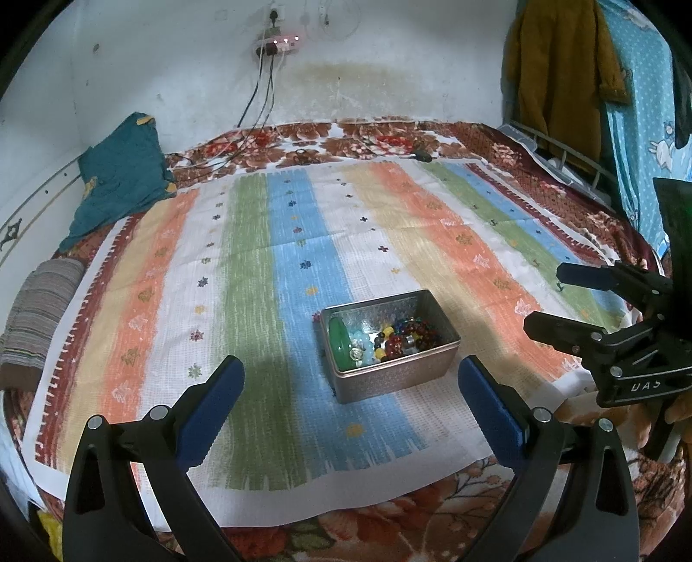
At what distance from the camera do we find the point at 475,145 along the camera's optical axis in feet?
3.20

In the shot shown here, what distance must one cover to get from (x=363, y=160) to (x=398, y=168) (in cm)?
12.5

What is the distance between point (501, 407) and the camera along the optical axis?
71 millimetres

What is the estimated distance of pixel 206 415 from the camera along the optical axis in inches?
2.87

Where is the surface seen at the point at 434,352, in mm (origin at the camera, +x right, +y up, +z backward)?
(86, -70, -261)

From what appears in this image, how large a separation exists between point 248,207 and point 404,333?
1.583 ft

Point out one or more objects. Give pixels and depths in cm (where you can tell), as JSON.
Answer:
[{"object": "teal garment", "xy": [121, 182]}, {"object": "green bangle", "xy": [340, 342]}, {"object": "floral blanket", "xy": [389, 519]}, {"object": "small open metal tin", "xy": [392, 377], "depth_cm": 26.7}, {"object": "striped folded cloth", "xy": [39, 316]}]

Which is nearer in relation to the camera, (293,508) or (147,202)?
(293,508)

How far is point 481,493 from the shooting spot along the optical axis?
161 millimetres

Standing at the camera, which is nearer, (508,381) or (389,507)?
(389,507)

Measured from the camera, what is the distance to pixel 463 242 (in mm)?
516

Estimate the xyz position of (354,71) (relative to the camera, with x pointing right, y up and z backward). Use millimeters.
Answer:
(15, 882, -836)

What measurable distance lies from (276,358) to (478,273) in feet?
1.23

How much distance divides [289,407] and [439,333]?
196 mm

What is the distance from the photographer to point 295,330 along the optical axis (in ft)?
1.18

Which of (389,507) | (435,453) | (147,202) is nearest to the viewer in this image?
(389,507)

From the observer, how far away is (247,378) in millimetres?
297

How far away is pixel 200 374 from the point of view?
293 mm
